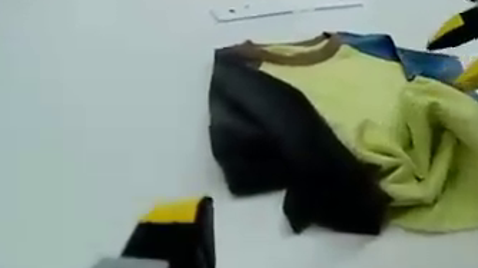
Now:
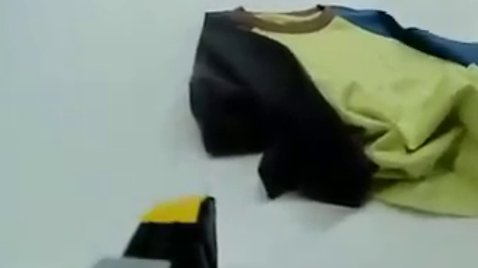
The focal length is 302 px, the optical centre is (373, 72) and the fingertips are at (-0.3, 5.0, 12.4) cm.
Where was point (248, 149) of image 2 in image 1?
[270, 187]
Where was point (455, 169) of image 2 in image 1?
[458, 187]
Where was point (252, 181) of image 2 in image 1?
[276, 217]
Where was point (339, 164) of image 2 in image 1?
[354, 194]
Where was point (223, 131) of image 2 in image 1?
[245, 171]
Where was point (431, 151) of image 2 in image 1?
[438, 174]
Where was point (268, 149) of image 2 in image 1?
[288, 185]
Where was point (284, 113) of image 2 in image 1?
[298, 150]
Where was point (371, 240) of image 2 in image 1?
[387, 263]
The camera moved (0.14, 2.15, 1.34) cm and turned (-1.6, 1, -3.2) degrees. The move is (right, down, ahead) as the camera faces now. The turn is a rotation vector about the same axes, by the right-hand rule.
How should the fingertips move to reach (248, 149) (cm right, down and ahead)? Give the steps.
In image 1: (270, 187)
Lens distortion: too large to triangulate
Estimated depth: about 19.9 cm
Right of the camera: about -9.0 cm
Down from the camera: about 5.5 cm
From the fingertips = (right, down, depth) - fingertips = (-9.0, 5.5, 19.9) - (-0.3, 5.0, 12.4) = (-8.7, 0.5, 7.5) cm
Would the fingertips close on that exact spot? no
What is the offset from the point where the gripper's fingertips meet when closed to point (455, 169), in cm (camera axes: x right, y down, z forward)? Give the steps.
In image 1: (458, 187)
Lens distortion: too large to triangulate
Estimated depth: about 22.8 cm
Right of the camera: about 6.7 cm
Down from the camera: about 7.8 cm
From the fingertips = (right, down, depth) - fingertips = (6.7, 7.8, 22.8) - (-0.3, 5.0, 12.4) = (7.0, 2.8, 10.4) cm
Would the fingertips close on that exact spot? no
